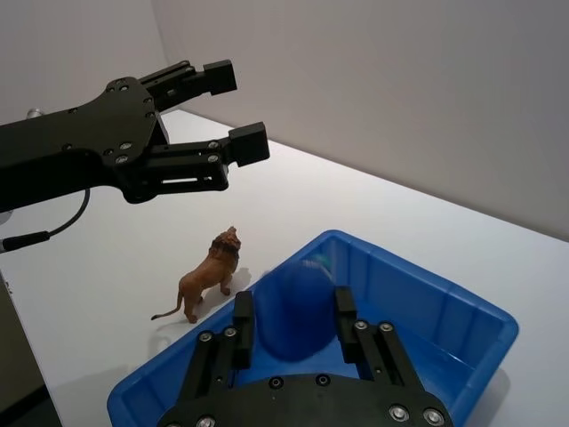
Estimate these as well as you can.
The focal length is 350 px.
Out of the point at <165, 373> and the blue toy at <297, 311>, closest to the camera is the blue toy at <297, 311>.
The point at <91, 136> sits 6.7 in from the camera.
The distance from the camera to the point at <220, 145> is 6.6 in.
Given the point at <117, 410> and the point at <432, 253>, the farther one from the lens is the point at <432, 253>.
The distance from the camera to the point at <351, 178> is 22.5 in.
